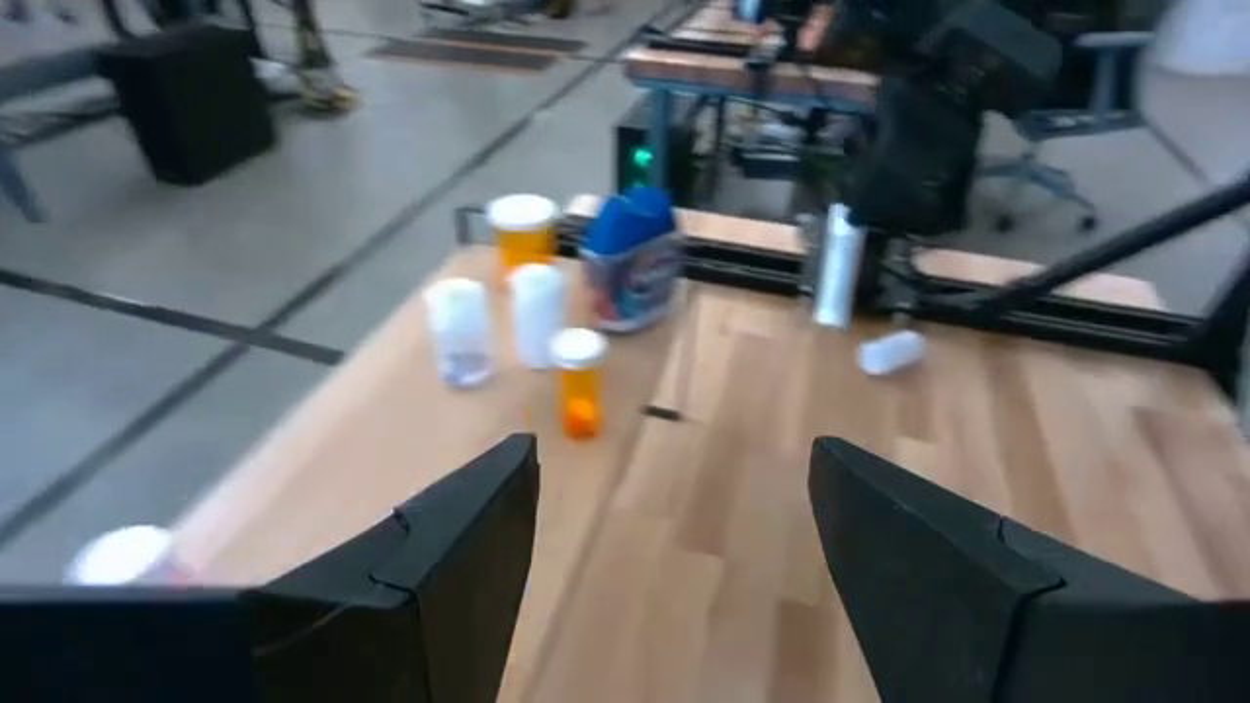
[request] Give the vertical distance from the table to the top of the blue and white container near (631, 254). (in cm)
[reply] 23.8
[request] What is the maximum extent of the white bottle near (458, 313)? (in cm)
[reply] 6.7
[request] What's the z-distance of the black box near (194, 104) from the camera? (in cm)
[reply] 288.3
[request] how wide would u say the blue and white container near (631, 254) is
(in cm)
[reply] 6.6
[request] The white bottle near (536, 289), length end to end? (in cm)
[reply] 6.6
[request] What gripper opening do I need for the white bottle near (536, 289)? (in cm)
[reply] 3.1
